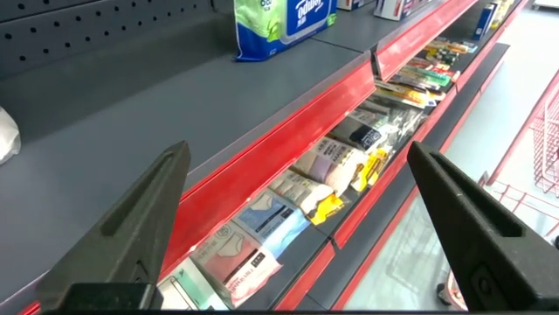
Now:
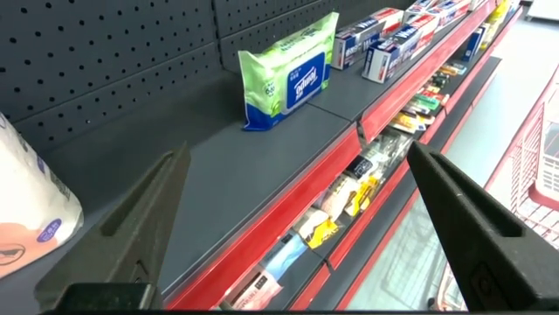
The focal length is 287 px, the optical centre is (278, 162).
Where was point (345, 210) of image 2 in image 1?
[351, 185]
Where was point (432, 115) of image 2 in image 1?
[443, 91]
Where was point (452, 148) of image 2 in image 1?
[459, 135]
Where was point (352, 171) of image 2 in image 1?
[359, 142]
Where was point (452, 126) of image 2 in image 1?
[461, 110]
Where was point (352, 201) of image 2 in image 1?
[359, 175]
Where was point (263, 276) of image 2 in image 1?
[260, 252]
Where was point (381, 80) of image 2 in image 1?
[396, 17]
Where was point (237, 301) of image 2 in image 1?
[230, 279]
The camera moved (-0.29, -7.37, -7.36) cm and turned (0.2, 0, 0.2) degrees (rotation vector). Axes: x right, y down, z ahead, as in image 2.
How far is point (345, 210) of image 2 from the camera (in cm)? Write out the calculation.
Same point in image 1: (351, 185)
Lens distortion: small
With the camera's turn undone = (351, 185) rotated by (-0.2, 0, -0.2) degrees = (351, 186)
Disparity in y = 186 - 210 = -24 px
Pixels from centre = 186 - 162 = 24 px
Depth = (focal length * move down - pixels from centre * move ahead) / disparity = (287 * (-7.37) - 24 * (-7.36)) / (-24) = (-2115.19 - (-176.64)) / (-24) = -1938.55 / (-24) = 80.8 cm
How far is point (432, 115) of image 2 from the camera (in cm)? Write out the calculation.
Same point in image 1: (443, 91)
Lens distortion: small
With the camera's turn undone = (443, 91) rotated by (-0.2, 0, -0.2) degrees = (443, 91)
Disparity in y = 91 - 115 = -24 px
Pixels from centre = 91 - 162 = -71 px
Depth = (focal length * move down - pixels from centre * move ahead) / disparity = (287 * (-7.37) - (-71) * (-7.36)) / (-24) = (-2115.19 - 522.56) / (-24) = -2637.75 / (-24) = 109.9 cm
